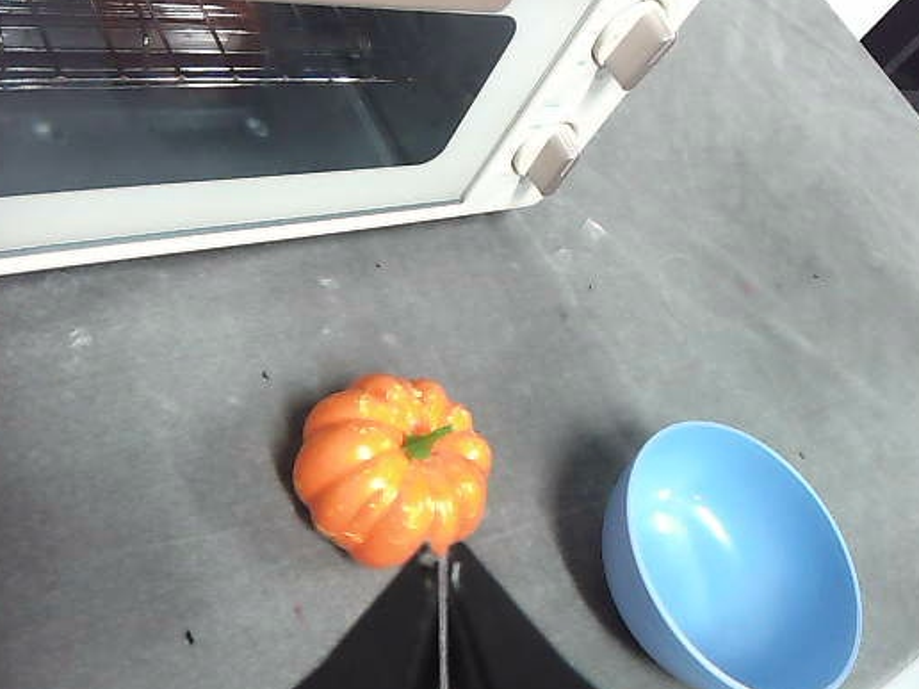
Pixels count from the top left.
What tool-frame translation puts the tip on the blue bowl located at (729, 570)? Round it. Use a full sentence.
The fingertips will meet the blue bowl after a gripper-frame move of 6 inches to the right, 7 inches down and 10 inches forward.
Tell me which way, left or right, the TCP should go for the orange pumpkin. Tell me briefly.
The orange pumpkin is positioned to the gripper's left.
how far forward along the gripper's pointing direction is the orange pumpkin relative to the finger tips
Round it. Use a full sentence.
The axial distance from the jaws to the orange pumpkin is 7 inches.
